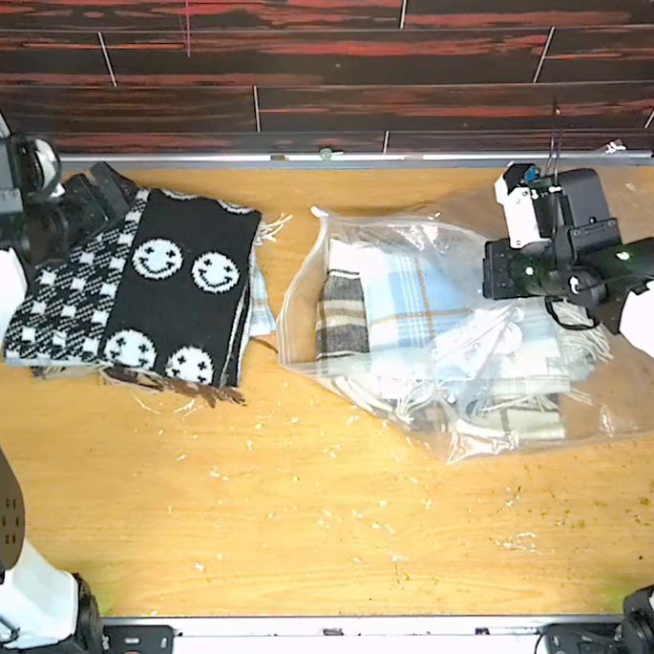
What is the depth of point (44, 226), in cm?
67.9
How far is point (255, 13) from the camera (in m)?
1.009
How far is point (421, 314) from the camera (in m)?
0.975
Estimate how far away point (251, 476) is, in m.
0.887
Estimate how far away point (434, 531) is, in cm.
84.6
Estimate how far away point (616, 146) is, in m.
1.196
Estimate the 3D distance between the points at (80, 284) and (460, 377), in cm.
50.0
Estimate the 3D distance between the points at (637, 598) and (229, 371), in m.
0.515
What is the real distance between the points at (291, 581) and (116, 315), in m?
0.389
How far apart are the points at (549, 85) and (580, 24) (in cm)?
11.4
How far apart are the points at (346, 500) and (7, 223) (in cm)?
52.9
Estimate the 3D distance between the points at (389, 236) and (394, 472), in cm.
31.6
